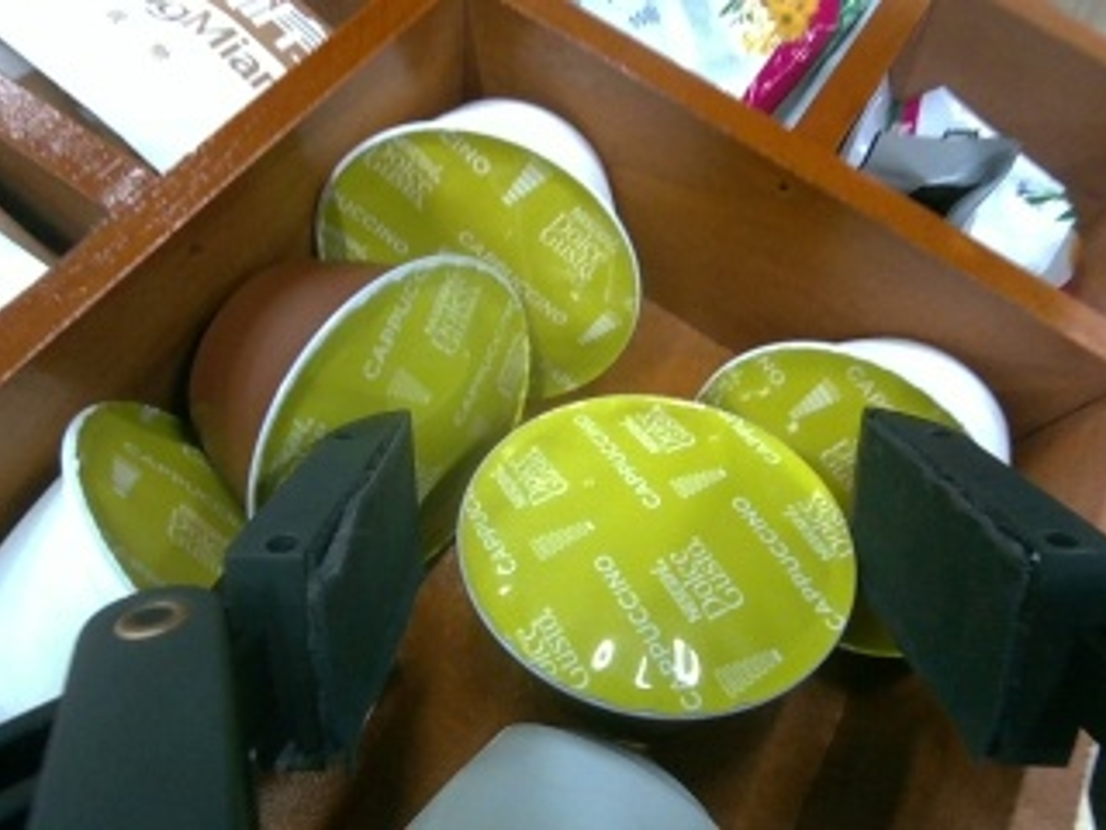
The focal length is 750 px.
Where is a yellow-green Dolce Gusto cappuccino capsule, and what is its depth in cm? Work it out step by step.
Pixel: (658, 548)
Opposite edges: (462, 533), (853, 582)
Apparent span = sqrt((853 - 462)**2 + (582 - 533)**2) = 394 px
Real span ~ 4.7 cm
Depth = focal length * real span / apparent span = 750 * 4.7 / 394 = 8.9 cm
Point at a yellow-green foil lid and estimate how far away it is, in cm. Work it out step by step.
Pixel: (433, 188)
Opposite edges: (350, 153), (631, 337)
Apparent span = sqrt((631 - 350)**2 + (337 - 153)**2) = 336 px
Real span ~ 5.1 cm
Depth = focal length * real span / apparent span = 750 * 5.1 / 336 = 11.4 cm
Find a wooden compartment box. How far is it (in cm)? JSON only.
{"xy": [789, 250], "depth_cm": 12.5}
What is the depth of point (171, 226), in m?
0.092
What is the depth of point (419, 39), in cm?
11.6
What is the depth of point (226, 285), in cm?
10.6
